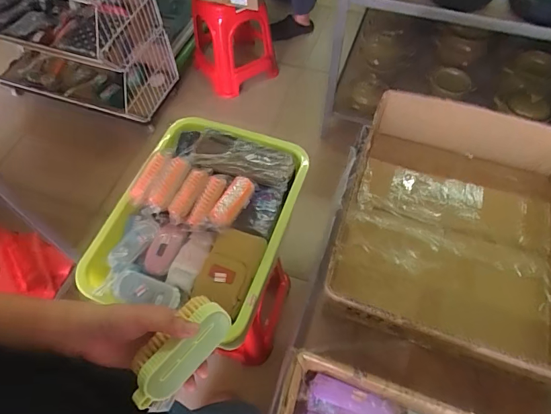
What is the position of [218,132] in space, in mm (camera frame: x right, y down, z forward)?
(-144, -187, 955)

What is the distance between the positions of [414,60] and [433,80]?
126 mm

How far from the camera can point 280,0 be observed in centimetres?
143.9

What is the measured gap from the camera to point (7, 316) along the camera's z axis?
1.333 ft

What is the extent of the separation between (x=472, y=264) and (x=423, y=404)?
328 millimetres

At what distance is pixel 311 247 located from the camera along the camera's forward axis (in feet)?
4.403

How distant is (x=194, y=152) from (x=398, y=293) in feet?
1.824

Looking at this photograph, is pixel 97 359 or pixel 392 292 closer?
pixel 97 359

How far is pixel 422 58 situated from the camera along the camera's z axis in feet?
4.743

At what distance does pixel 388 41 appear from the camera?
1.365 m

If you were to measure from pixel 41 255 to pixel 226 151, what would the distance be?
0.878 metres

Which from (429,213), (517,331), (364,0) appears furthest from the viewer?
(364,0)

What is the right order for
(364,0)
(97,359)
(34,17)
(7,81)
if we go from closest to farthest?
(97,359) < (364,0) < (34,17) < (7,81)

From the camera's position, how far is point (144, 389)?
1.403 feet

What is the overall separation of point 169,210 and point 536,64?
1.223 meters

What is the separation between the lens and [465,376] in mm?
649

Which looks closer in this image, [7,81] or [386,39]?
[386,39]

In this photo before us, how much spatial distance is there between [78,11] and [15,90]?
0.742 meters

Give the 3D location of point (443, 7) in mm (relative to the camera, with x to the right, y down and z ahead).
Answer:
(510, -606, 1162)

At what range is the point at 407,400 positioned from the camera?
568 millimetres

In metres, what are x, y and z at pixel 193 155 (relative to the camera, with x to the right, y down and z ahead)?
(-0.196, -0.122, 0.908)

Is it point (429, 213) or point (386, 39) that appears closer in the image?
point (429, 213)

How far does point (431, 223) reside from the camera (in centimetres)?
81.1
